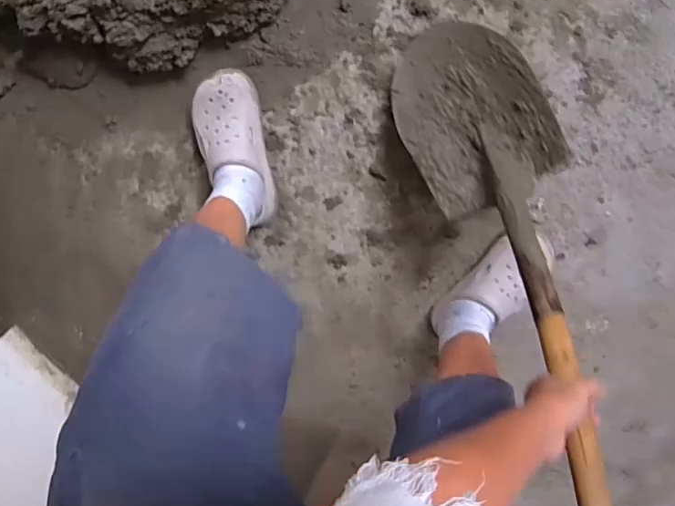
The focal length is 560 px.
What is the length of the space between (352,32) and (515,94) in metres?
0.261

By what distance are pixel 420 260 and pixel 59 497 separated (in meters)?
0.704

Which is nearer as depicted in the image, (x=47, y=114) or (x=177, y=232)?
(x=177, y=232)

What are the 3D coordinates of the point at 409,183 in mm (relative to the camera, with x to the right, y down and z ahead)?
(117, -112, 896)

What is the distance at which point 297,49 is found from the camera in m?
0.831

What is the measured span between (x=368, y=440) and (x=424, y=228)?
51.7 centimetres

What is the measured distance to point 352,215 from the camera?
3.106 feet

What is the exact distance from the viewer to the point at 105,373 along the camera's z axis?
1.507ft

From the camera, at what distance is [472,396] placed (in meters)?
0.669

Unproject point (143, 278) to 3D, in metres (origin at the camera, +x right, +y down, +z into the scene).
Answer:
(-0.199, 0.025, 0.554)

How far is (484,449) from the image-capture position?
0.370m

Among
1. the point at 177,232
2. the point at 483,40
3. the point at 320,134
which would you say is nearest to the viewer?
the point at 177,232

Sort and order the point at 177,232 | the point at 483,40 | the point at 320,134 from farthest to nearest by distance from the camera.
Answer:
the point at 320,134 > the point at 483,40 > the point at 177,232

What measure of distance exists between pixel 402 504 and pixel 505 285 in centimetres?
73.4

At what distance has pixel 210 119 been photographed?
2.790 ft

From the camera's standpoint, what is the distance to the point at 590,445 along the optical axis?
0.510 m

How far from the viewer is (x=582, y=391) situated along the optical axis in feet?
1.649

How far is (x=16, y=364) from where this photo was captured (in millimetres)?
1183

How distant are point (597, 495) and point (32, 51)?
1103mm

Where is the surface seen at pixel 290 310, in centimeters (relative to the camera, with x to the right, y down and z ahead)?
(-5.9, 7.1, 69.6)

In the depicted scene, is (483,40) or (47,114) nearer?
(483,40)

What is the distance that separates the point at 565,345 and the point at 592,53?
1.508 feet

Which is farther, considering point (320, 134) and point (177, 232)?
point (320, 134)
